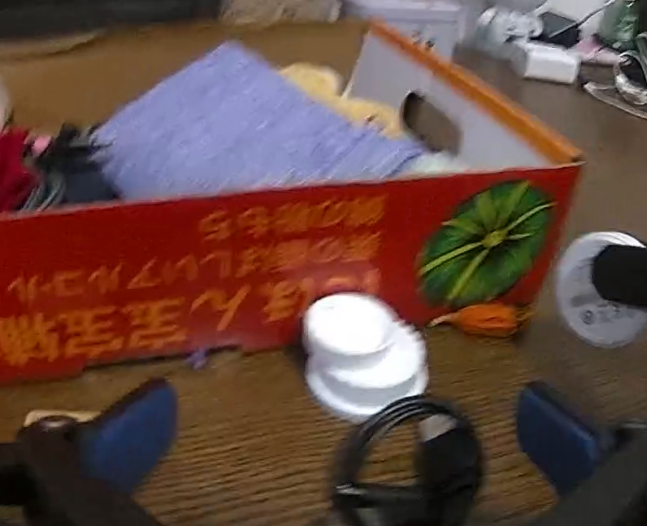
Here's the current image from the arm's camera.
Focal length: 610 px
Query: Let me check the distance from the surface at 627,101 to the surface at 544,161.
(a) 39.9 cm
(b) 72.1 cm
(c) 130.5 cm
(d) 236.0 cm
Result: (a) 39.9 cm
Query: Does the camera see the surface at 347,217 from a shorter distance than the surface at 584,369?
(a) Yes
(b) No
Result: (a) Yes
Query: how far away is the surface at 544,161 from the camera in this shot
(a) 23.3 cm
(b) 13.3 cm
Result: (a) 23.3 cm
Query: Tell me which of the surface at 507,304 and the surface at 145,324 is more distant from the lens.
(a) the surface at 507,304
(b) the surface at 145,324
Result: (a) the surface at 507,304
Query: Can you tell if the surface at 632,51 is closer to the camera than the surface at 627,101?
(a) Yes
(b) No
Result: (b) No
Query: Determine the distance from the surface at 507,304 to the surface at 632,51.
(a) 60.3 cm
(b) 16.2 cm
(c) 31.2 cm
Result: (a) 60.3 cm
